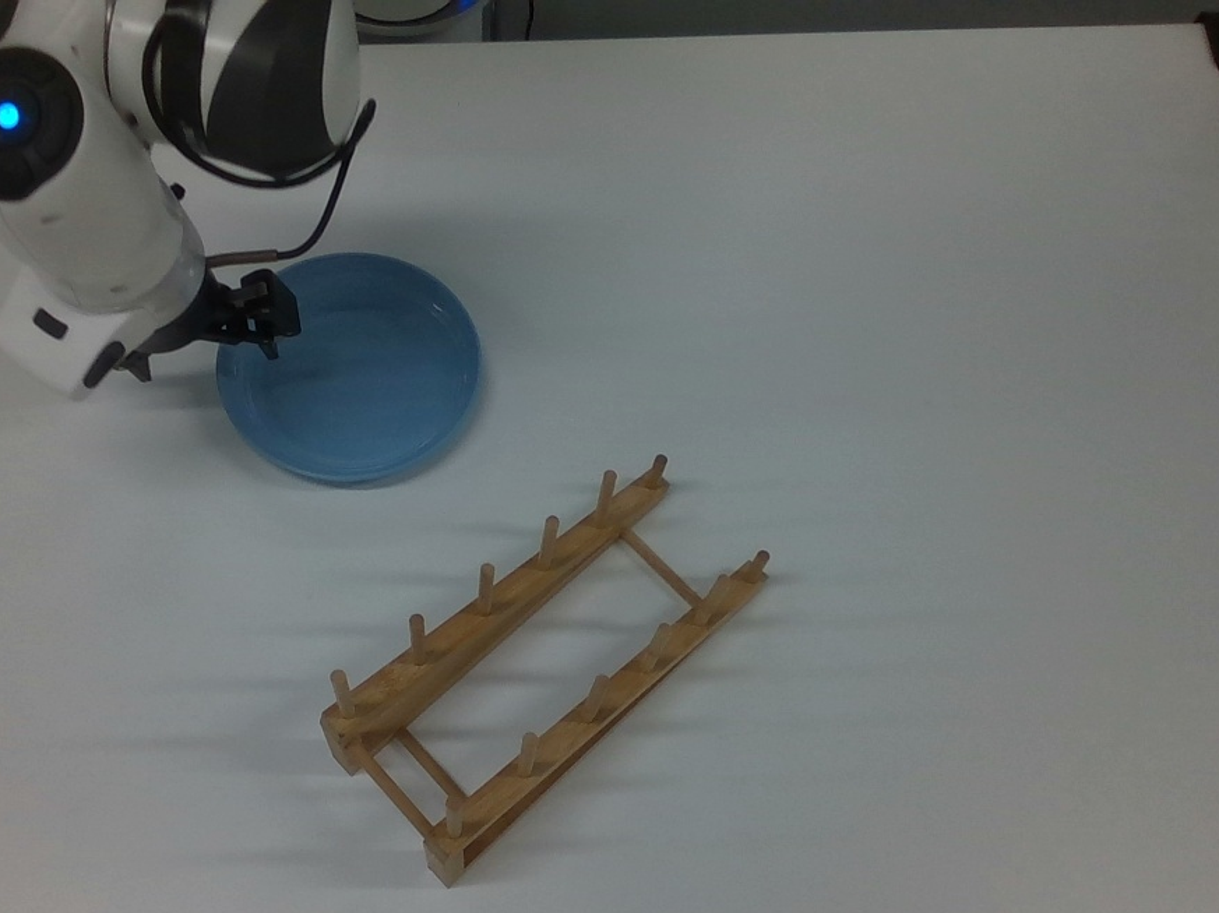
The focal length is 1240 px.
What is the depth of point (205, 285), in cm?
76.1
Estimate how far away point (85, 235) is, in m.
0.60
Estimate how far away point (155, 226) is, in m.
0.65
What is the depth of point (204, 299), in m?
0.76
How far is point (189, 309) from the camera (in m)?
0.75
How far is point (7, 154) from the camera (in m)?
0.56
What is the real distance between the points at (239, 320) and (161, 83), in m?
0.24
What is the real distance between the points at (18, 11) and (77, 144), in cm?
9.5
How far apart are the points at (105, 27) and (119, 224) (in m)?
0.10
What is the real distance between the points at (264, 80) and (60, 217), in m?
0.12
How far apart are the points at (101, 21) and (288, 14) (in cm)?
9.1
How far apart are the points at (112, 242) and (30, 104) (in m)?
0.08
